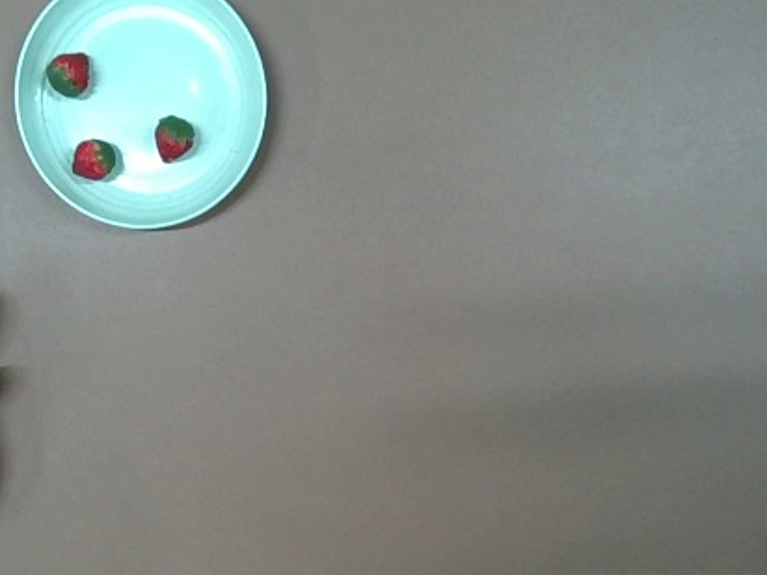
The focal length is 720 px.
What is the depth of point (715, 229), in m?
0.59
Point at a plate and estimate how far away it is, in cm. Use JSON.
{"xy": [170, 49], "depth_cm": 57.2}
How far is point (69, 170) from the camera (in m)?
0.58
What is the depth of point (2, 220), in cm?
60.1
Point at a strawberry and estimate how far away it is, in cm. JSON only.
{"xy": [175, 133], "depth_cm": 55.9}
